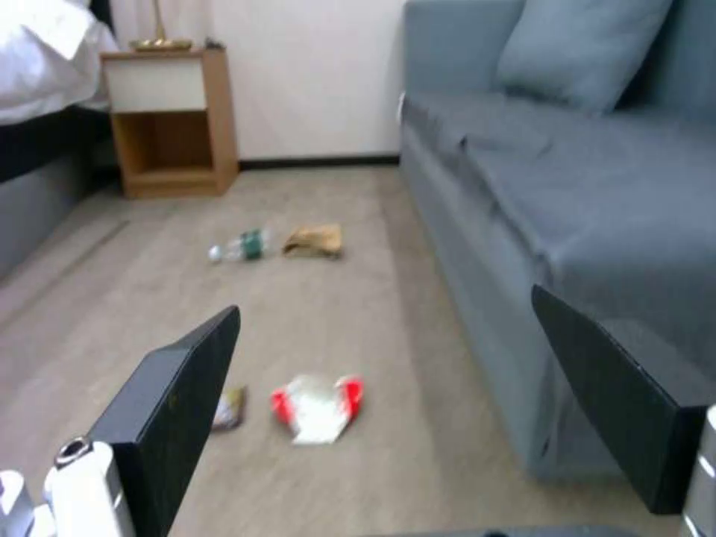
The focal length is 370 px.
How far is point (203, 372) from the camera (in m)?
0.09
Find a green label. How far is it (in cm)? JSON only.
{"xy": [241, 246], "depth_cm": 109.8}
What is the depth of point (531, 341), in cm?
47.0
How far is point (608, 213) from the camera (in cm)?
42.8
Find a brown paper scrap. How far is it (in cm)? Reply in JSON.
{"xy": [315, 240], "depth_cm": 111.2}
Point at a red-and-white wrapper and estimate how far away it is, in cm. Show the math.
Position in the image: (319, 404)
Edges: (273, 410), (359, 410)
Span in the image = 359 − 273 = 86 px
Physical span ≈ 14.6 cm
Distance from the camera = focal length × physical span ÷ span in the image = 370 × 14.6 ÷ 86 = 62.8 cm
